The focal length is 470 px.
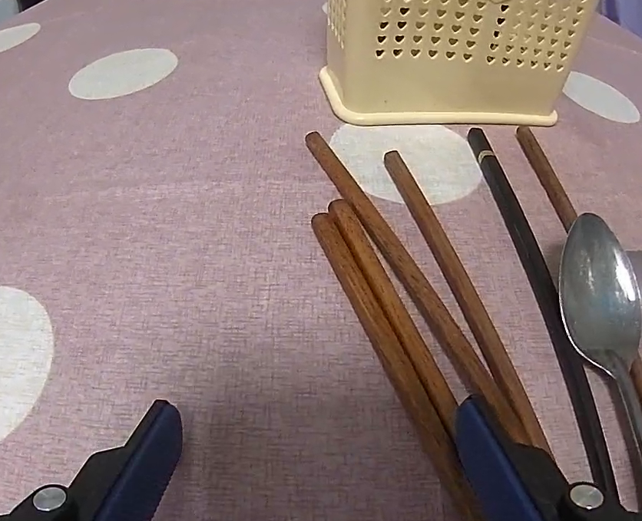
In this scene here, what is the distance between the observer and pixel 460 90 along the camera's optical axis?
0.220m

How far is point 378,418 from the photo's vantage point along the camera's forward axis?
0.128m

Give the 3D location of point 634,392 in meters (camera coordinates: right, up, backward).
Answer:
(0.107, -0.044, -0.129)

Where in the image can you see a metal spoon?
(602, 295)

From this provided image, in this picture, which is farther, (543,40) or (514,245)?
(543,40)

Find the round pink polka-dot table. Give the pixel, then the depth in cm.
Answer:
(163, 225), 17.4 cm

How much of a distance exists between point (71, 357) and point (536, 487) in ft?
0.445

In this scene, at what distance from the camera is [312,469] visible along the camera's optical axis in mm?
117

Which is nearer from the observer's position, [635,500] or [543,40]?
[635,500]

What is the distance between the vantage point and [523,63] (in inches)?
8.28

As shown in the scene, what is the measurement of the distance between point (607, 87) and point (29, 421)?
0.400m

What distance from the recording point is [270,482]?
114 mm

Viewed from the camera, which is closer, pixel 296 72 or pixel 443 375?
pixel 443 375

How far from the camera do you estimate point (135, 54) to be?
0.918 ft

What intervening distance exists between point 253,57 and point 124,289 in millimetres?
183

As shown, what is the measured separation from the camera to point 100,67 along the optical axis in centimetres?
26.8

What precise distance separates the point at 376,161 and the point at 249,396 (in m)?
0.121

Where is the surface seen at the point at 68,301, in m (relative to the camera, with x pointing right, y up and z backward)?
(-0.088, -0.014, -0.148)

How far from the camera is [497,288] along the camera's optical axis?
16.1 centimetres
